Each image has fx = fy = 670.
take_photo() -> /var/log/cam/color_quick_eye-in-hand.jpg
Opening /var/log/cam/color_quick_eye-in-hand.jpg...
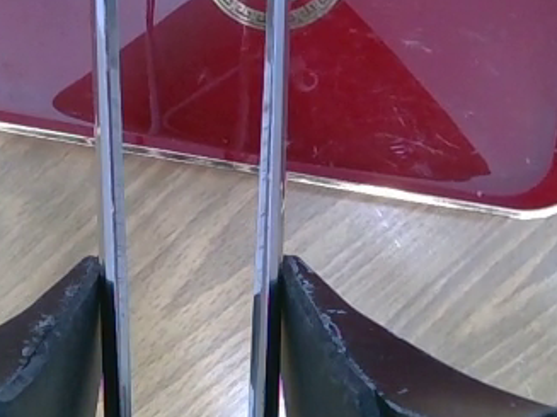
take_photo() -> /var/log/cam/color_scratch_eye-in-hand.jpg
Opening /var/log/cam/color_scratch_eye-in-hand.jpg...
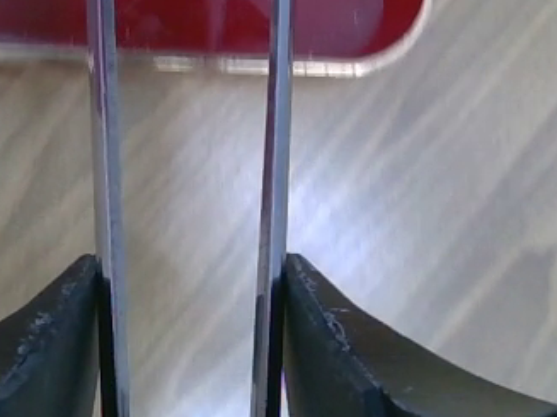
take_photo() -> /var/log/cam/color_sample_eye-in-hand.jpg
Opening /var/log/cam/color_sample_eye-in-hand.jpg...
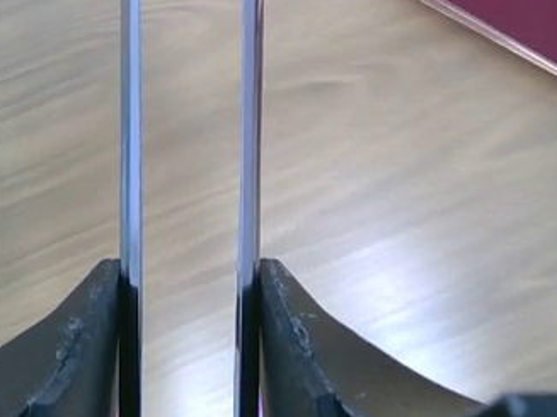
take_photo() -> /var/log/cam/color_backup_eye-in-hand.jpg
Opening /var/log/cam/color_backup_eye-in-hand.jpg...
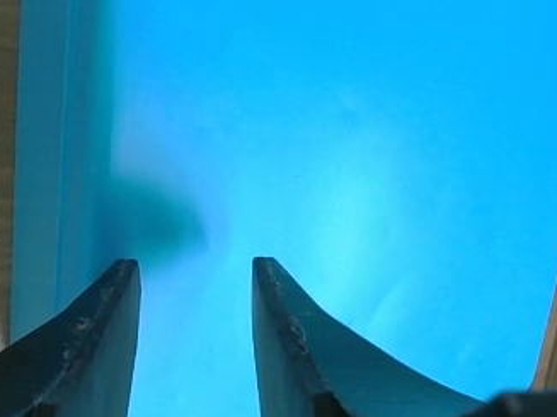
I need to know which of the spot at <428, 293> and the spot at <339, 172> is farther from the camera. The spot at <428, 293>.
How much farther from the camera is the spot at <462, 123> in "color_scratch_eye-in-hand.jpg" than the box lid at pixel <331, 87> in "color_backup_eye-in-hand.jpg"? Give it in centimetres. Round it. 7 cm.
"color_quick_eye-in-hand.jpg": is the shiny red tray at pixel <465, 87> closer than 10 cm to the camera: No.
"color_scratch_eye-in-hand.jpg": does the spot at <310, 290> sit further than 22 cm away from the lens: No.
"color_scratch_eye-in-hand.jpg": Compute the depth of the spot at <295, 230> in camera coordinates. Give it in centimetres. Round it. 22 cm.
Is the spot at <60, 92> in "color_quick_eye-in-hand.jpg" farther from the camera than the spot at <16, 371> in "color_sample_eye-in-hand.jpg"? Yes.
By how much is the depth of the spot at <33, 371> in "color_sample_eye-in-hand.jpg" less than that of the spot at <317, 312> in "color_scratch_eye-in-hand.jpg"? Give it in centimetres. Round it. 3 cm.
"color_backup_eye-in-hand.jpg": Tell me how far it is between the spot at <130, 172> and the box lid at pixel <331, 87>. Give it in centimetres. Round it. 6 cm.
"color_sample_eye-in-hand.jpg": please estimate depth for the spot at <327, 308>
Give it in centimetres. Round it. 37 cm.
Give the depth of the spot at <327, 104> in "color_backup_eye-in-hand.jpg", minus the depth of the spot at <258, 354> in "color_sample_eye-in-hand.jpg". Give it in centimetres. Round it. 3 cm.
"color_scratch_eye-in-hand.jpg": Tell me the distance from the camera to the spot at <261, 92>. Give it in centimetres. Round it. 22 cm.
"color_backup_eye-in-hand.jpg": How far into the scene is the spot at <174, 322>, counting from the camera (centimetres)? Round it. 16 cm.
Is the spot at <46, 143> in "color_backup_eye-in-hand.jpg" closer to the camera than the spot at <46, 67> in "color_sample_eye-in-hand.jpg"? Yes.
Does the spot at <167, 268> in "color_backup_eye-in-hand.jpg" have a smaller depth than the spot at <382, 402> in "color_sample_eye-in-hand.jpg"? No.
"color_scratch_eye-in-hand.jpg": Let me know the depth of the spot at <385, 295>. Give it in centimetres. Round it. 23 cm.
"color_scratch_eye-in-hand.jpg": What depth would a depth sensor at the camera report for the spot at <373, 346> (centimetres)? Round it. 10 cm.
